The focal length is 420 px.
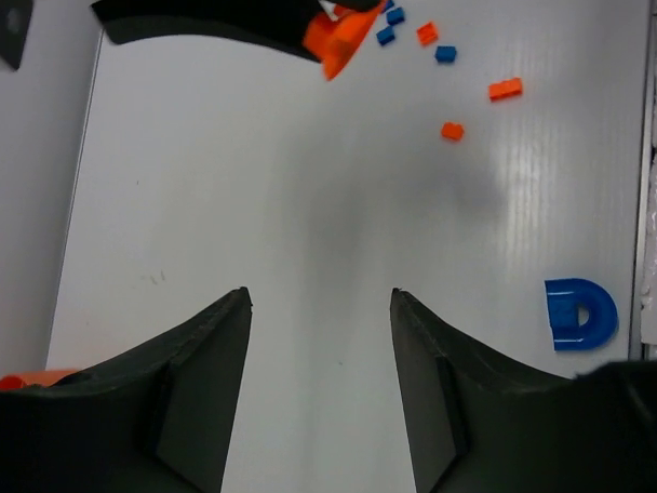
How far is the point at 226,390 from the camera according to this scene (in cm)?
12.2

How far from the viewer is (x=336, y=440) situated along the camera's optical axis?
36.3cm

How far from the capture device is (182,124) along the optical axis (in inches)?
20.63

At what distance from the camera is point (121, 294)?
1.765 feet

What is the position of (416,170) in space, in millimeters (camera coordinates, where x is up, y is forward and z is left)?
(65, 360, -75)

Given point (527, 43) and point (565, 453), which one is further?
point (527, 43)

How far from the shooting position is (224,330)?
0.393ft

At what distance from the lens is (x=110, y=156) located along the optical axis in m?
0.59

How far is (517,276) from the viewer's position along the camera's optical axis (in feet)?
1.01

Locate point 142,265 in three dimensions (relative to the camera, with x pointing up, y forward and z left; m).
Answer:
(-0.023, 0.526, 0.230)

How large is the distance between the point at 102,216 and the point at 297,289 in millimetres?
341

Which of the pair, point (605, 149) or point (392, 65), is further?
point (392, 65)

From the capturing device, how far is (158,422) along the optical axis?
0.08 m

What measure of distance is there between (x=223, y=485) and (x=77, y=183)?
0.47 m

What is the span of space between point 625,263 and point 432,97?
196 millimetres

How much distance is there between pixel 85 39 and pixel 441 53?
2.064ft

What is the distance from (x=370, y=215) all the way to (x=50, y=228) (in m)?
0.56

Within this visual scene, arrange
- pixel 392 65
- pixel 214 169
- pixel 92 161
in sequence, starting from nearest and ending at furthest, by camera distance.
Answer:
1. pixel 392 65
2. pixel 214 169
3. pixel 92 161

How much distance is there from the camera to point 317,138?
41.7 cm

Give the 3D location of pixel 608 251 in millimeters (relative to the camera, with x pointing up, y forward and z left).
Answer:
(-3, 281, -191)

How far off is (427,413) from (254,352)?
1.139 feet

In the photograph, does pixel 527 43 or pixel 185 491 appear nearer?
pixel 185 491

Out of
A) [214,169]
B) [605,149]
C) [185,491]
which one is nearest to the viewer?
[185,491]
